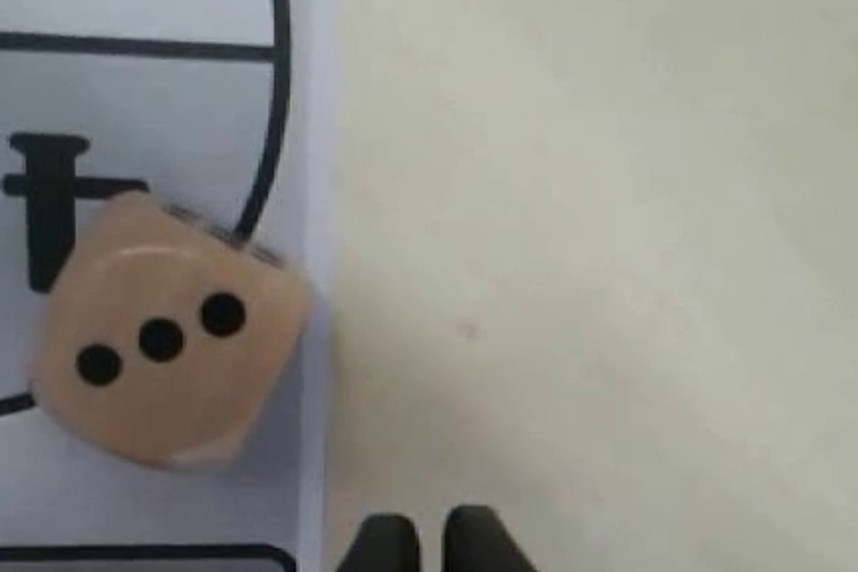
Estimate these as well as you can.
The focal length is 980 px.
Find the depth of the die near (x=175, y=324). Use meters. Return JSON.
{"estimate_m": 0.122}

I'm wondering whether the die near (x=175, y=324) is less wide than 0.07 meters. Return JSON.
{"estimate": true}

